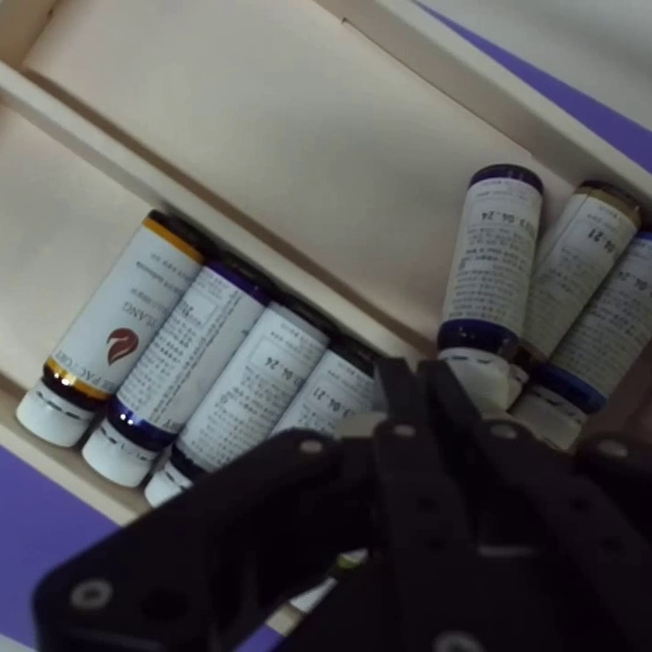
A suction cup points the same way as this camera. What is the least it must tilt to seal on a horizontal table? roughly 6 deg
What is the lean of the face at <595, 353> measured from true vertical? roughly 79 deg
